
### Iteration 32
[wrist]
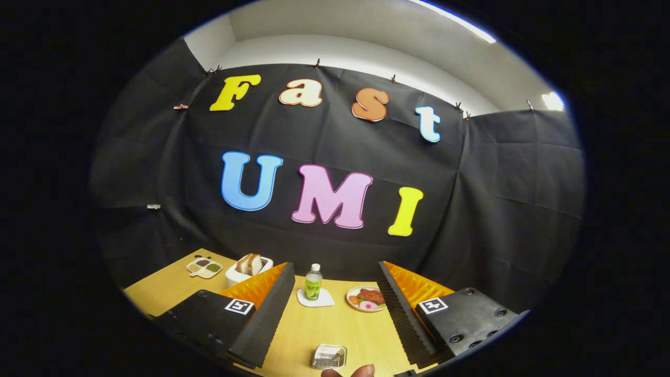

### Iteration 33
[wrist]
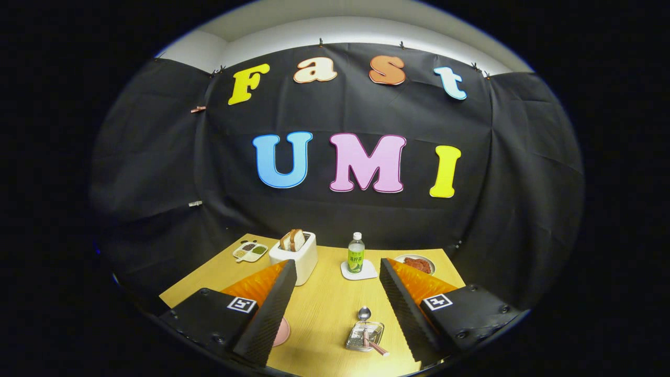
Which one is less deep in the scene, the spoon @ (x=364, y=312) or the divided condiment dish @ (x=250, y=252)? the spoon
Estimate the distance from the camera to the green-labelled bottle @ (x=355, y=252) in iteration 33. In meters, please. 0.589 m
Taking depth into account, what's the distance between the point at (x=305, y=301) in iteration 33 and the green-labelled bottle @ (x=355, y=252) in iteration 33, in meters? 0.271 m
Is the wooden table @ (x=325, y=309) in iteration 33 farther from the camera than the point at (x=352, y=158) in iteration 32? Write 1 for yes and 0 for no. 0
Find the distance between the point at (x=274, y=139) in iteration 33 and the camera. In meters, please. 0.768 m
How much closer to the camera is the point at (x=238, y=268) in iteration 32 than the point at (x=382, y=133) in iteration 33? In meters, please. 0.234 m
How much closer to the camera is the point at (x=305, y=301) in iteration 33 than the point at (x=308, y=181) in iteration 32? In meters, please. 0.305 m
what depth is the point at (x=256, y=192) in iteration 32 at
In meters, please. 0.750 m
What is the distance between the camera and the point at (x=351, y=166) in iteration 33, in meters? 0.766 m
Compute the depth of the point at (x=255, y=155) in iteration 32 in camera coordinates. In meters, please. 0.733 m
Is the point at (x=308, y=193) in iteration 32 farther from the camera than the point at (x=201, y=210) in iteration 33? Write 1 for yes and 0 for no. 0
